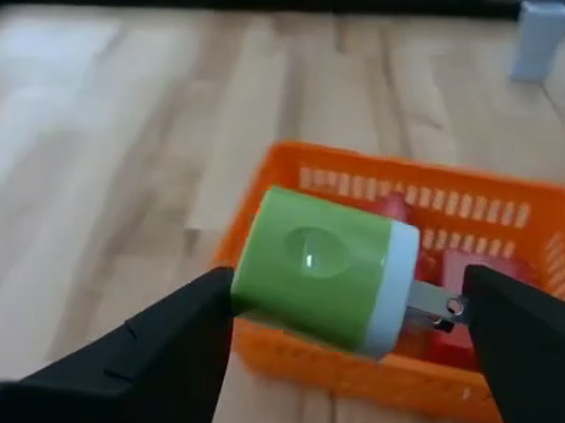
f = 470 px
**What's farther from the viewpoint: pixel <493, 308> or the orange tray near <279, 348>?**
The orange tray near <279, 348>.

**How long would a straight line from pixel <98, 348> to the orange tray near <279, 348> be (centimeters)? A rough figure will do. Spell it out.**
Twelve centimetres.

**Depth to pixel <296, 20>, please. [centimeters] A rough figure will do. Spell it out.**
Forty-nine centimetres.

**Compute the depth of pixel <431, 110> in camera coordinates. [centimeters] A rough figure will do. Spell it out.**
Thirty-seven centimetres.

